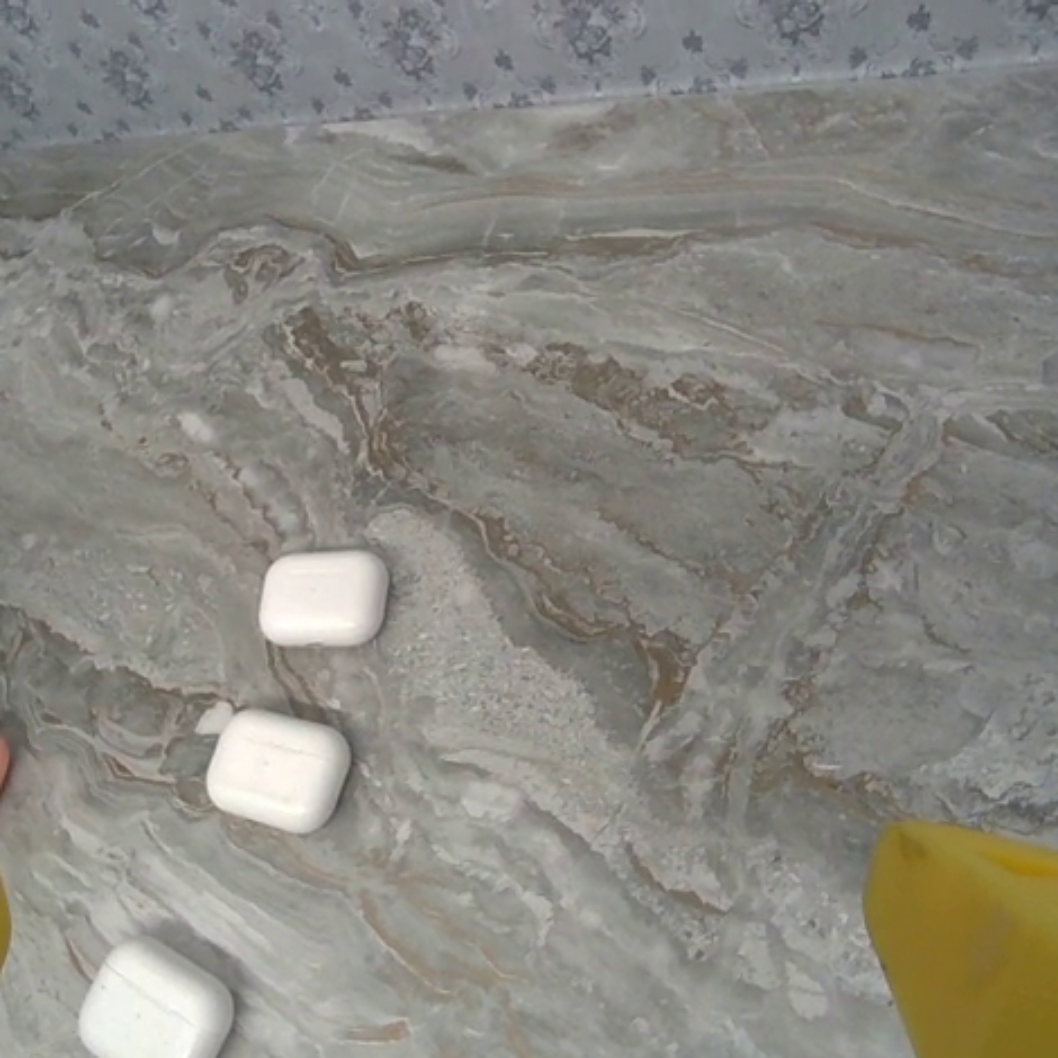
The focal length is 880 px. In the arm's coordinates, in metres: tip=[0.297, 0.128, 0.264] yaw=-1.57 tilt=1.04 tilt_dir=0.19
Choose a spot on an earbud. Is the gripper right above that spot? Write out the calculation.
Earbud: at (280, 773)
Going straight down, the gripper lands at: (654, 1023)
Error right in the picture ~ -0.134 m
Error up in the picture ~ 0.093 m
Picture right, in the arm's axes = (cos(yaw), sin(yaw)) = (cos(-1.57), sin(-1.57)) = (0.001, -1.000)
Picture up, in the arm's axes = (-sin(yaw), cos(yaw)) = (1.000, 0.001)
Move = error right * picture right + error up * picture up = -0.134 * (0.001, -1.000) + 0.093 * (1.000, 0.001) = (0.093, 0.134) m
Goal = tip + move = (0.297, 0.128) + (0.093, 0.134) = (0.390, 0.262) m
Length of the move = sqrt(0.093**2 + 0.134**2) = 0.163 m
Lined up (within 0.02 m)? 0.163 >= 0.02, so no
